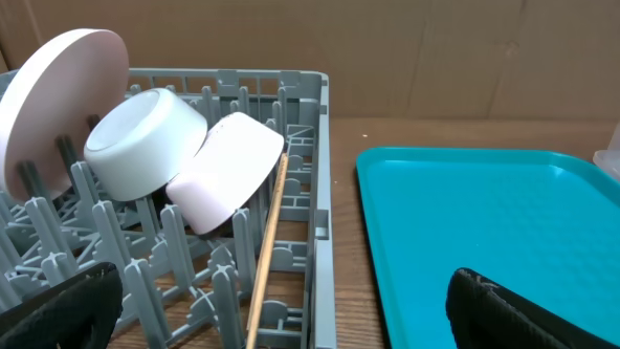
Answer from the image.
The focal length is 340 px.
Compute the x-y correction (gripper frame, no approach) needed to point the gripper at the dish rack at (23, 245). 24.6 cm to the left / 13.9 cm down
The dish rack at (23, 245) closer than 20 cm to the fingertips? no
